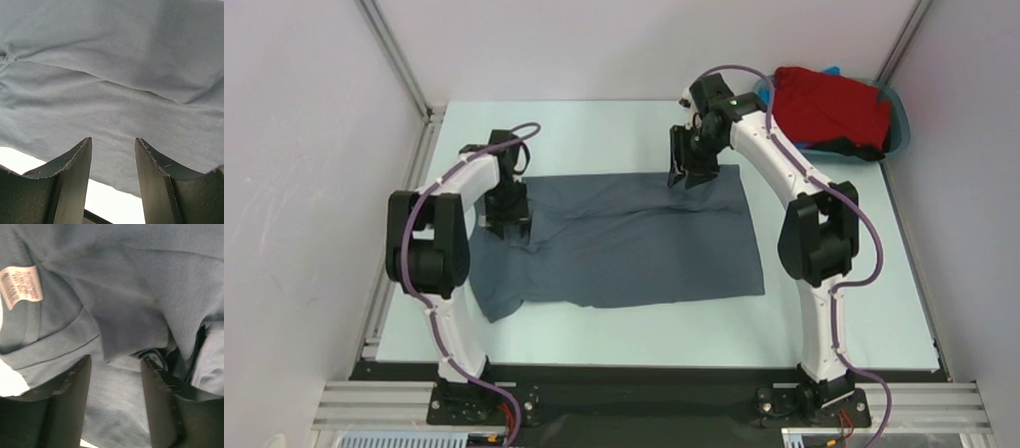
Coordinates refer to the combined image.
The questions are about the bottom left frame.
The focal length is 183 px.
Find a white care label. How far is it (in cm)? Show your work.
Position in the image: (20, 287)
Edges: (0, 290), (39, 280)
Size in pixels = √((39 - 0)² + (290 - 280)²) = 40 px
Actual size ≈ 2.6 cm
Distance from the camera = focal length · actual size / size in pixels = 183 · 2.6 / 40 = 11.9 cm
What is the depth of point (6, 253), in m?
0.114
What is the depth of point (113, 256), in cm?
10.8
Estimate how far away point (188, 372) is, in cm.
13.0
